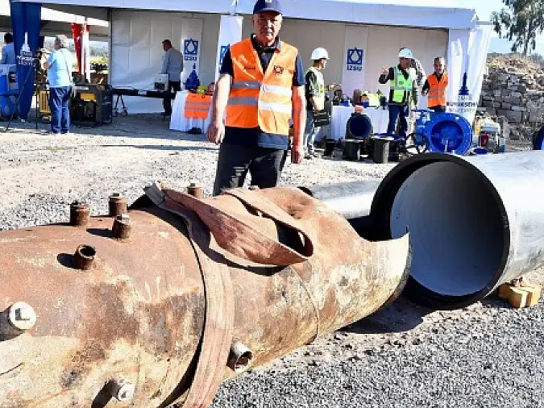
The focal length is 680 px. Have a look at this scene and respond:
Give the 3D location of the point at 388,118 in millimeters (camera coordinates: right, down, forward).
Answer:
(2094, -1538, 12212)

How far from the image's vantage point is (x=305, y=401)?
310cm

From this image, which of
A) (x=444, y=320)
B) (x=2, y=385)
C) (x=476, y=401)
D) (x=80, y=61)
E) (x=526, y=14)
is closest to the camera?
(x=2, y=385)

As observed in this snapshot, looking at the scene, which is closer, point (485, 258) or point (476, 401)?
point (476, 401)

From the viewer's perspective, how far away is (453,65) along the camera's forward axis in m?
13.3

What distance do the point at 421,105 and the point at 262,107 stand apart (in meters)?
11.2

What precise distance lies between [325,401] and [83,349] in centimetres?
149

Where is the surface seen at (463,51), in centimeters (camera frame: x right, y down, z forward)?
(372, -297, 1332)

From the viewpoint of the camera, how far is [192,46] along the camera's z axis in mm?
17980

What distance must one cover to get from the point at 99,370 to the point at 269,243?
0.77 meters

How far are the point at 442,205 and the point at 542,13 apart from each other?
138ft

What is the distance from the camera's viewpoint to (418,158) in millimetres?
3996

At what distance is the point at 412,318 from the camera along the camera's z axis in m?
4.21

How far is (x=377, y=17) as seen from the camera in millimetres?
13397

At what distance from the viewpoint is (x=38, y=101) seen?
12344 millimetres

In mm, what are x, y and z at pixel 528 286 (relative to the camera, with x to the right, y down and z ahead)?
(1737, 561, 4604)

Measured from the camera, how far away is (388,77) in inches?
459

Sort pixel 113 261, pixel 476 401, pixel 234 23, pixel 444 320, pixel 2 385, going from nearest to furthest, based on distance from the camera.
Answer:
pixel 2 385 < pixel 113 261 < pixel 476 401 < pixel 444 320 < pixel 234 23

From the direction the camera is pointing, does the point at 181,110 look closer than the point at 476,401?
No

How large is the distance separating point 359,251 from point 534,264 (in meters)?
1.38

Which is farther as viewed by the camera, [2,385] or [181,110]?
[181,110]

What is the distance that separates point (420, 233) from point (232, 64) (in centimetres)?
161

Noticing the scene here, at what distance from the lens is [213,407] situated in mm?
2990
